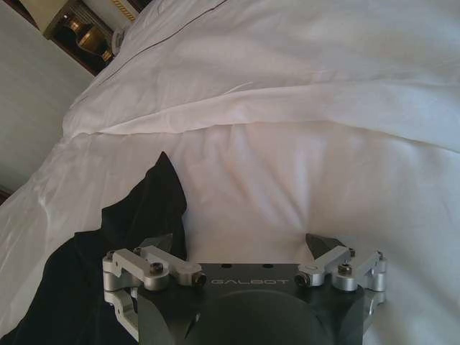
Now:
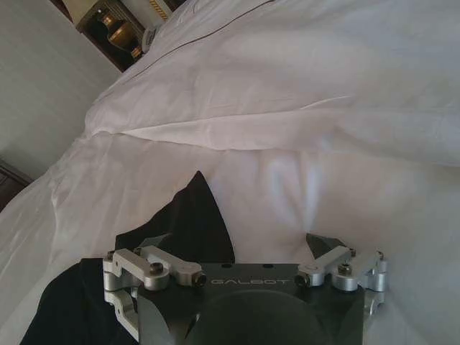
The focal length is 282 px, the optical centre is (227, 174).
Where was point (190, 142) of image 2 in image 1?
[157, 131]
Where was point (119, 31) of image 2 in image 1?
[88, 35]
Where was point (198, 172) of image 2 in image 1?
[163, 152]
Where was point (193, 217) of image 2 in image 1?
[160, 185]
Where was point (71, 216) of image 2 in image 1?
[60, 209]
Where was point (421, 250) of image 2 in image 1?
[296, 176]
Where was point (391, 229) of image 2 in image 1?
[282, 167]
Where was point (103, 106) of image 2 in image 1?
[79, 110]
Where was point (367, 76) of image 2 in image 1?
[266, 66]
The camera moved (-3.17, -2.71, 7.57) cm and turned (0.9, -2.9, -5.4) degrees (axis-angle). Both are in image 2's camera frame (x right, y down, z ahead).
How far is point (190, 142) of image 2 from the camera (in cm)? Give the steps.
In image 1: (157, 131)
Lens distortion: small
Without the rotation = (157, 131) rotated by (-0.9, 2.9, 5.4) degrees = (176, 130)
Disparity in x = 176 - 190 = -14 px
Pixels from centre = 176 - 227 = -51 px
Depth = (focal length * move right - pixels from centre * move ahead) / disparity = (282 * (-3.17) - (-51) * 7.57) / (-14) = (-893.94 - (-386.07)) / (-14) = -507.87 / (-14) = 36.3 cm
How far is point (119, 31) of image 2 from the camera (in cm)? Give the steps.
In image 1: (88, 35)
Lens distortion: small
Without the rotation = (88, 35) rotated by (-0.9, 2.9, 5.4) degrees = (119, 32)
Disparity in y = 32 - 31 = 1 px, too small to triangulate
Depth by eye ≈ 204.5 cm
